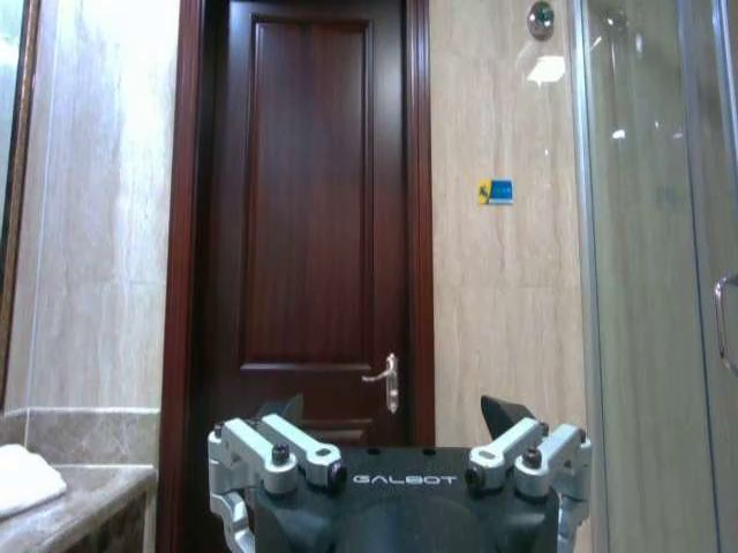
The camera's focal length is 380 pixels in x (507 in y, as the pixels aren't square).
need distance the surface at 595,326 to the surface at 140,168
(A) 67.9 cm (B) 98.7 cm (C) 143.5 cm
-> (C)
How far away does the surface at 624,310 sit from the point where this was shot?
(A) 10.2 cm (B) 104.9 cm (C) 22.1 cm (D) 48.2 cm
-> (B)
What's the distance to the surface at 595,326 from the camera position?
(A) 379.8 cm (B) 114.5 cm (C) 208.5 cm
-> (B)
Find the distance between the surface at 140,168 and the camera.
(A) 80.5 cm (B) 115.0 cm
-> (B)
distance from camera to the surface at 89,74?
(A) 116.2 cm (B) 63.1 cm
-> (A)
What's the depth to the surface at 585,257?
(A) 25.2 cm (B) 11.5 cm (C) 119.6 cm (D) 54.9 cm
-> (C)
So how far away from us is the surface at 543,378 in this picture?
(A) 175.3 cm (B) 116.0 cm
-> (B)
